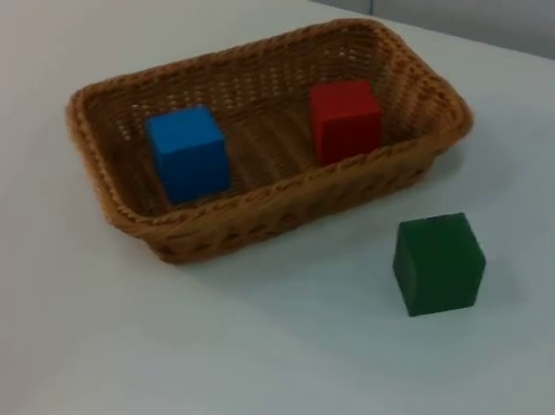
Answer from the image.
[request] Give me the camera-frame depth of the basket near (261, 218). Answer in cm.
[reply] 50.3 centimetres
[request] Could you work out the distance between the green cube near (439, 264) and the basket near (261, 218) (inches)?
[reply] 5.4 inches
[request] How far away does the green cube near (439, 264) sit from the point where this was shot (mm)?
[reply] 450 millimetres
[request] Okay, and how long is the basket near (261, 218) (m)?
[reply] 0.287 metres
